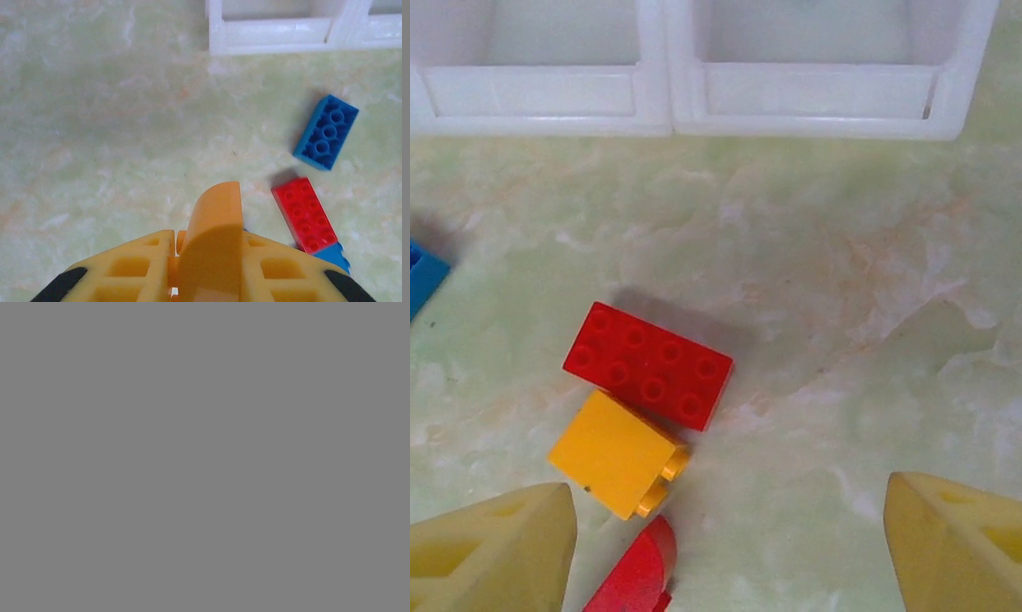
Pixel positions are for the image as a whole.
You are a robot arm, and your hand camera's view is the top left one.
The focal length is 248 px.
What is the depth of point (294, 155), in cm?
23.7
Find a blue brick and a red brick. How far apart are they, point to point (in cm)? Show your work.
Blue brick: pixel (325, 132), depth ≈ 23.0 cm
Red brick: pixel (306, 214), depth ≈ 22.1 cm
Offset across the image ≈ 7.7 cm
Depth offset = 23.0 − 22.1 = 0.9 cm
Distance = √(offset across the image² + depth offset²) = √(7.7² + 0.9²) = 7.8 cm
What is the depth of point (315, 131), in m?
0.230
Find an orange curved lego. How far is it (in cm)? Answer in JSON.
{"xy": [212, 229], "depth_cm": 6.9}
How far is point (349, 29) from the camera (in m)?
0.211
